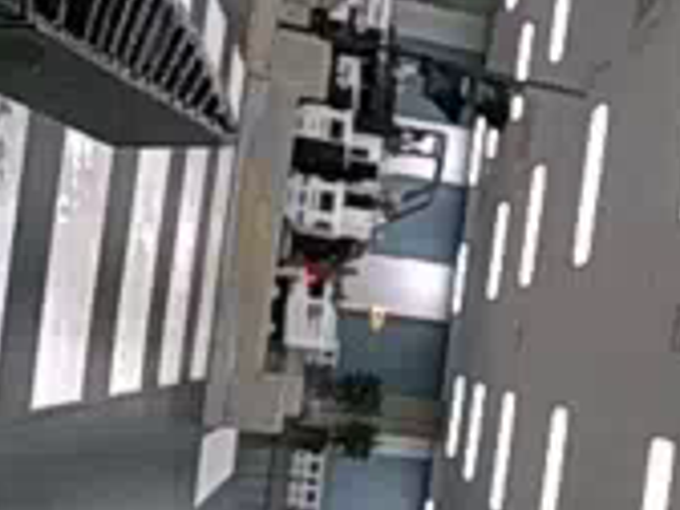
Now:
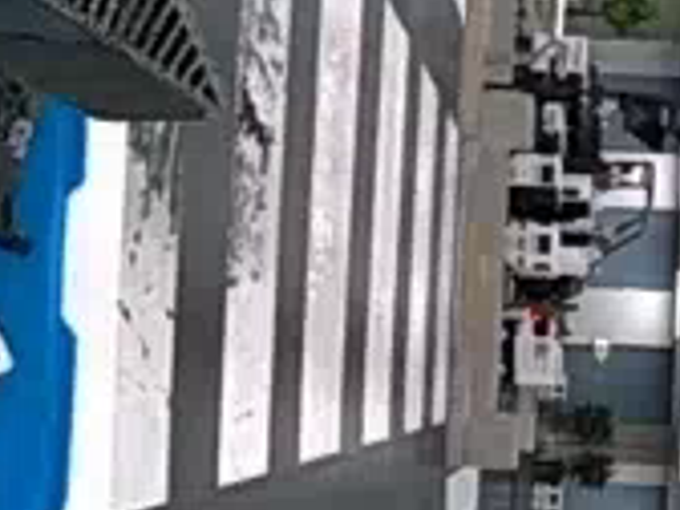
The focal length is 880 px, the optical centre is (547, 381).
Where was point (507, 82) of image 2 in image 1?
[304, 25]
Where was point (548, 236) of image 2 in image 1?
[332, 195]
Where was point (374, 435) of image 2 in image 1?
[122, 385]
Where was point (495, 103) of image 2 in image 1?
[289, 44]
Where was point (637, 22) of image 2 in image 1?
out of view
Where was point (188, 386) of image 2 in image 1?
out of view
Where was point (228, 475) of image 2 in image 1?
out of view
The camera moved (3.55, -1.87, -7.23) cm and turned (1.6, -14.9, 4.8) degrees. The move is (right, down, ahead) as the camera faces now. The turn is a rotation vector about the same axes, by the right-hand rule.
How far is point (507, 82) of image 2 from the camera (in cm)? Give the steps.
In image 1: (304, 25)
Lens distortion: small
Without the rotation = (304, 25) rotated by (-1.6, 14.9, -4.8) degrees = (514, 78)
Disparity in x = 514 - 507 = 7 px, too small to triangulate
Estimated depth: about 693.8 cm
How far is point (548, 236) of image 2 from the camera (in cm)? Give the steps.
In image 1: (332, 195)
Lens distortion: small
Without the rotation = (332, 195) rotated by (-1.6, 14.9, -4.8) degrees = (552, 234)
Disparity in x = 552 - 548 = 4 px, too small to triangulate
Estimated depth: about 947.5 cm
